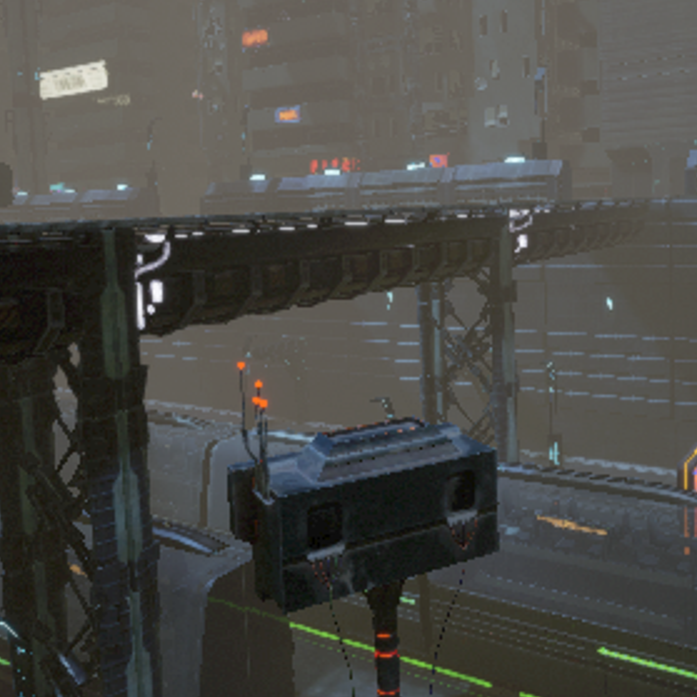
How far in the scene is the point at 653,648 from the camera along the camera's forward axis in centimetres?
1823

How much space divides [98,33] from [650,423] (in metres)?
61.6

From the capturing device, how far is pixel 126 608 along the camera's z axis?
14.0 metres

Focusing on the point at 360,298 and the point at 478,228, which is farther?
the point at 360,298

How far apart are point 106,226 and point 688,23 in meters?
39.9

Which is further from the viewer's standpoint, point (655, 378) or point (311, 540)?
point (655, 378)

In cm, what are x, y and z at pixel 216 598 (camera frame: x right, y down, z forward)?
(-255, 498, 1754)

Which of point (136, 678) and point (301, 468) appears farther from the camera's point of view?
point (136, 678)

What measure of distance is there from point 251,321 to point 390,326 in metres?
10.2

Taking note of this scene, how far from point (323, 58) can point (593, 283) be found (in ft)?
93.8

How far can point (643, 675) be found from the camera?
18503 mm

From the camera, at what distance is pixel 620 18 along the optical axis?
140 ft

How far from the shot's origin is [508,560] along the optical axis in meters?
22.5

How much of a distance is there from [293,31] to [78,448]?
47.2 metres

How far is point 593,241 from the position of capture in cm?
2870

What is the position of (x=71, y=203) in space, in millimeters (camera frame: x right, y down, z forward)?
(-19197, -10601, 58873)

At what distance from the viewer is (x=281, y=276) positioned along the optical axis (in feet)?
51.4

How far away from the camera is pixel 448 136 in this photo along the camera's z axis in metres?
53.8

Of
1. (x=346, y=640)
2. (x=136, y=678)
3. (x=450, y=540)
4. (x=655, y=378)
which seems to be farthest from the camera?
(x=655, y=378)

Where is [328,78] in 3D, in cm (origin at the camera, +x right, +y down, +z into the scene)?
(-122, -1887, 5435)

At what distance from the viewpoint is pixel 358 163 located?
55260mm

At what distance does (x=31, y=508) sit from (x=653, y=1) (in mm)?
40907

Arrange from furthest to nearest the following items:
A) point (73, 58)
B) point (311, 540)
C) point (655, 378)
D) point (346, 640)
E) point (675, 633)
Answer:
point (73, 58) > point (655, 378) > point (346, 640) > point (675, 633) > point (311, 540)
